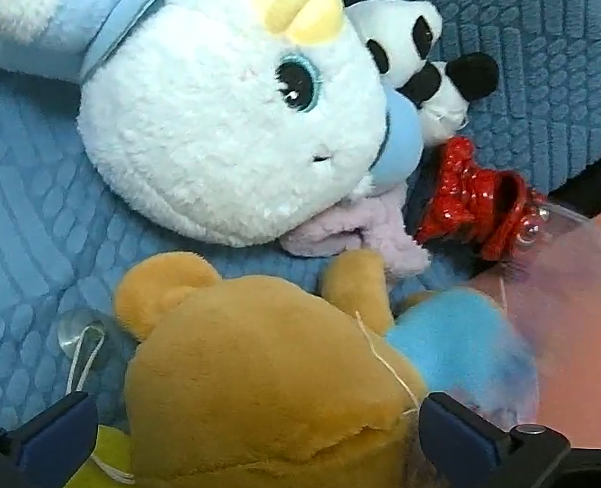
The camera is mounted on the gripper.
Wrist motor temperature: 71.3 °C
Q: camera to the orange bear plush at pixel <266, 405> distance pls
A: 16.0 centimeters
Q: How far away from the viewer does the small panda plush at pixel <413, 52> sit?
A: 28.9 centimeters
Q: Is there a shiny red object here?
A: Yes, there is a shiny red object on the right side.
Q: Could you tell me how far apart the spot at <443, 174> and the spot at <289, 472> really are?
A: 23.6 centimeters
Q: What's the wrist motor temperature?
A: 71.3 °C
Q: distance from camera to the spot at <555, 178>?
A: 35.5 centimeters
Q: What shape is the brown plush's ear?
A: Rounded
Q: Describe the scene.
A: Several plush toys lie on a textured blue fabric surface, including a large white one, a brown one and a black-and-white panda. A shiny red object sits to the right, near a pinkish area. Dark gripper fingers show at the bottom corners.
